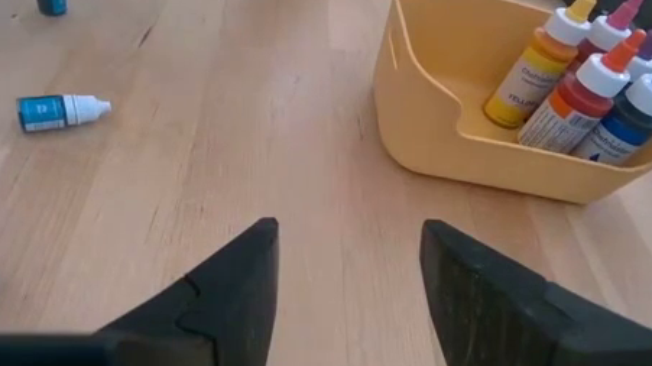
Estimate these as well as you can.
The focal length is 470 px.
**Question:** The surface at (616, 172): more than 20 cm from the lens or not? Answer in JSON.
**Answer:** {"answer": true}

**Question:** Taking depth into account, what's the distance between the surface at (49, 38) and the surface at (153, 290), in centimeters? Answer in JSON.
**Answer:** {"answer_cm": 19.8}

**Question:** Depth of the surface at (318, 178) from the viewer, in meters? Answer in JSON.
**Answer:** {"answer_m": 0.289}

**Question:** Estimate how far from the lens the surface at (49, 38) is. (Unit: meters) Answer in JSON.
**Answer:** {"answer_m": 0.300}

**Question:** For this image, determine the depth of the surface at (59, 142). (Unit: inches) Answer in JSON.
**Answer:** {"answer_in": 9.9}

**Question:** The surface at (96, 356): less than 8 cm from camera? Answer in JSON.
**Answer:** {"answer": true}

